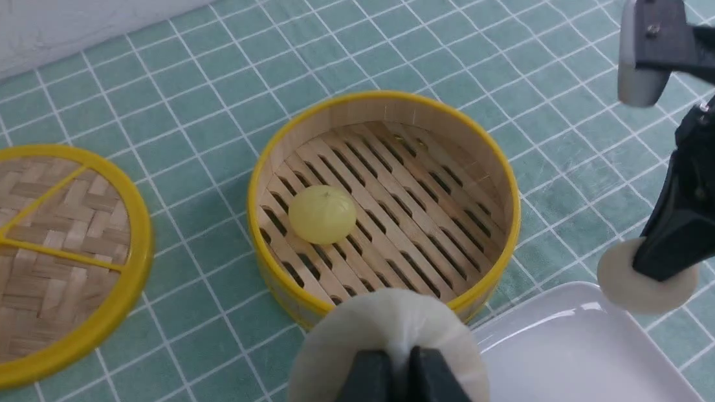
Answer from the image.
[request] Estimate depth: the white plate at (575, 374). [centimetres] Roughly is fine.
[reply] Roughly 48 cm
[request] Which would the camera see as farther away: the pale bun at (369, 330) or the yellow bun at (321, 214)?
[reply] The yellow bun
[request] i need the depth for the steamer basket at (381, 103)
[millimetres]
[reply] Roughly 537 mm
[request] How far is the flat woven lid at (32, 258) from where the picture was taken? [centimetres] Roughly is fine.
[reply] Roughly 48 cm
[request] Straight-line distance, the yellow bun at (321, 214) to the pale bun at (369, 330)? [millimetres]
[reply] Roughly 359 mm
